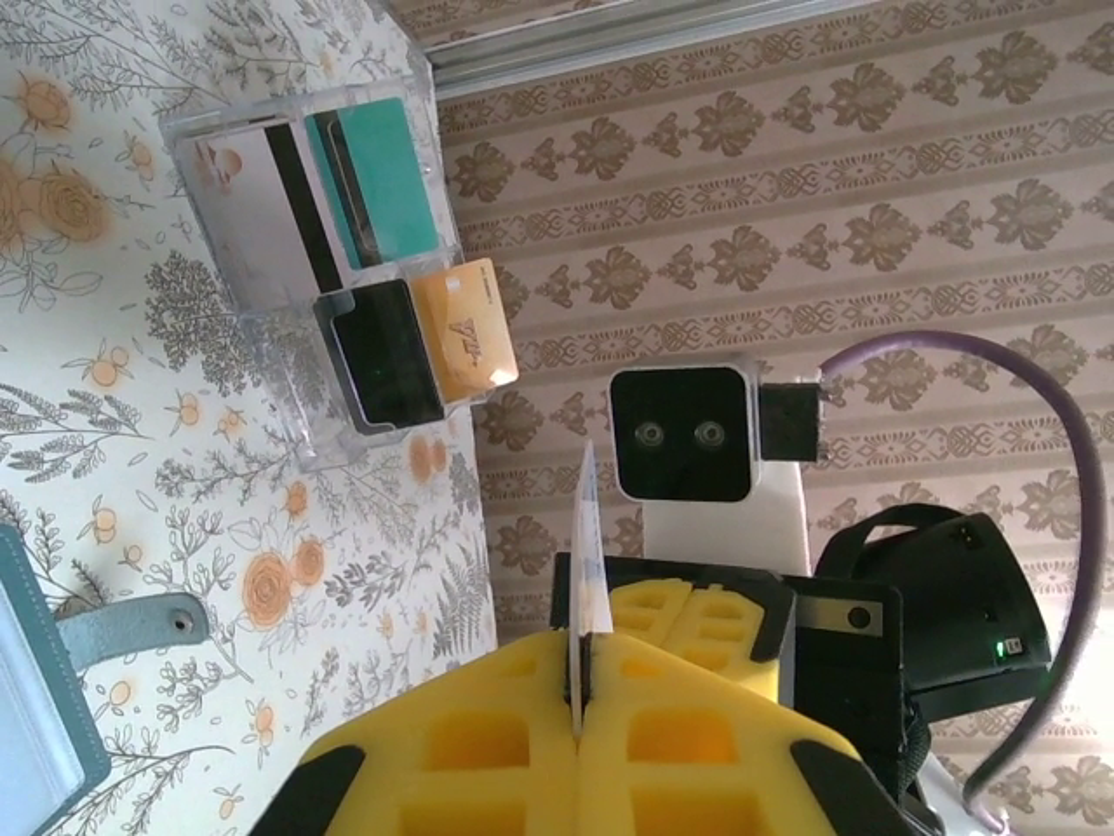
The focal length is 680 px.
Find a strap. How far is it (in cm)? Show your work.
Position in the image: (171, 619)
Edges: (128, 602), (139, 651)
Apparent span = sqrt((139 - 128)^2 + (651 - 602)^2) = 50 px
True span ≈ 2.0 cm
Distance = focal length * true span / apparent span = 680 * 2.0 / 50 = 27.2 cm
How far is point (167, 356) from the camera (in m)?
0.312
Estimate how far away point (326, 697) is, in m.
0.403
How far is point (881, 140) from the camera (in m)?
0.670
